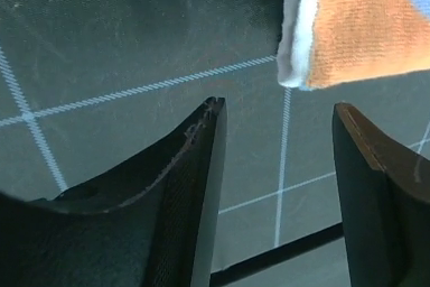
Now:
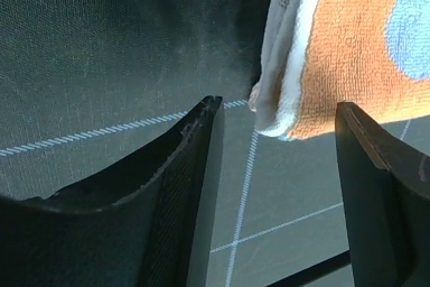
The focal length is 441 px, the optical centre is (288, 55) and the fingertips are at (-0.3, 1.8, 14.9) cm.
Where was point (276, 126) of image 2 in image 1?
[293, 75]
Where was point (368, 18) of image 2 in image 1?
out of view
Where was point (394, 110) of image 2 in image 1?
[419, 58]
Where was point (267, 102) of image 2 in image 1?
[287, 55]
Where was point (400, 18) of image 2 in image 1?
out of view
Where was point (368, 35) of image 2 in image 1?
out of view
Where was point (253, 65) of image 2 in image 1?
[277, 22]
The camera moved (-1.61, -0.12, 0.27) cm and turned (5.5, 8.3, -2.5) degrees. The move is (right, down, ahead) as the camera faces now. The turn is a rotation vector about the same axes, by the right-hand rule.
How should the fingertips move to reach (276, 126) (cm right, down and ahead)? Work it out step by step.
In image 1: (293, 75)
Lens distortion: small
Without the rotation = (293, 75) rotated by (-5.5, -8.3, 2.5) degrees = (227, 117)
Parallax in x = 227 − 276 = -49 px
Pixels from centre = 227 − 288 = -61 px
Depth = (focal length × move right − pixels from centre × move ahead) / parallax = (441 × (-1.61) − (-61) × 0.27) / (-49) = (-710.01 − (-16.47)) / (-49) = -693.54 / (-49) = 14.2 cm
Right of the camera = (x − centre x) × depth / focal length = (276 − 288) × 14.2 / 441 = -0.4 cm
Down from the camera = (y − centre y) × depth / focal length = (126 − 55) × 14.2 / 441 = 2.3 cm
From the fingertips = (right, down, depth) − fingertips = (-0.4, 2.3, 14.2) − (-0.3, 1.8, 14.9) = (-0.1, 0.5, -0.7) cm
Between the fingers? yes
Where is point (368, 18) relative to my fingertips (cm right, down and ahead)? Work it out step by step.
In image 1: out of view, so can't triangulate
Depth ≈ 15.5 cm
Right of the camera = (x − centre x) × depth / focal length = (368 − 288) × 15.5 / 441 = 2.8 cm
Down from the camera = (y − centre y) × depth / focal length = (18 − 55) × 15.5 / 441 = -1.3 cm
From the fingertips = (right, down, depth) − fingertips = (2.8, -1.3, 15.5) − (-0.3, 1.8, 14.9) = (3.1, -3.1, 0.6) cm
Between the fingers? no
